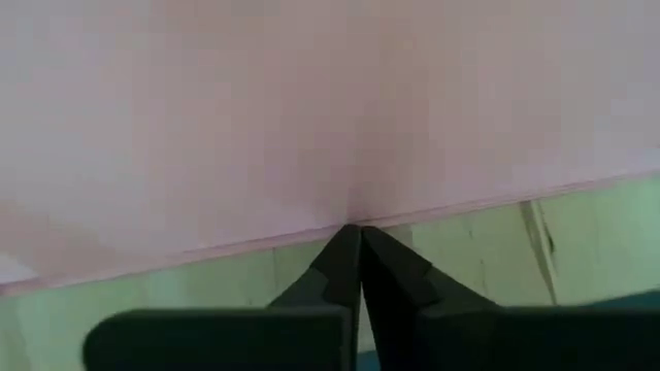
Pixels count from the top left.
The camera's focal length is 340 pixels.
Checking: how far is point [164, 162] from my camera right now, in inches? 4.3 inches.
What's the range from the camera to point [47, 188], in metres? 0.107 metres.
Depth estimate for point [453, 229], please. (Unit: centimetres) 11.1 centimetres.
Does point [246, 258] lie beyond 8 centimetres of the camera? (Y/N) Y.
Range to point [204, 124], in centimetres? 10.9 centimetres.
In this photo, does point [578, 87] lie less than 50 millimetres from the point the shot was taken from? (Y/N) N.
